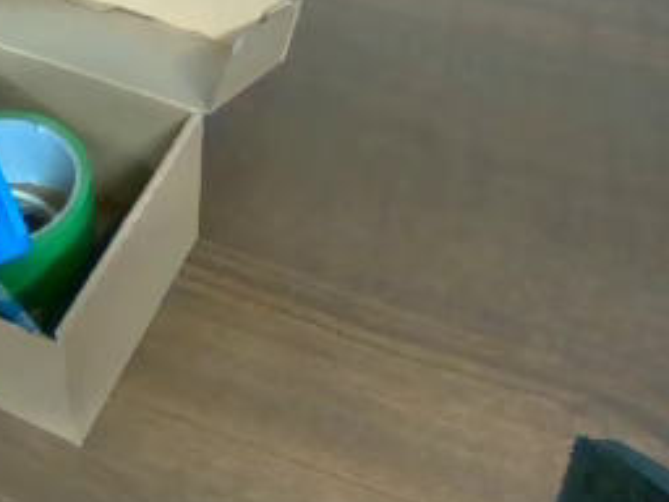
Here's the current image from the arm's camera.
> Tell me if the point at <594, 56> is beyond 40 in from the camera.
No.
> Depth to the point at <380, 254>, please. Report lengths in inches.
19.1 in.
> What is the depth value of the point at <589, 239>? Report lengths in inches.
20.3 in.
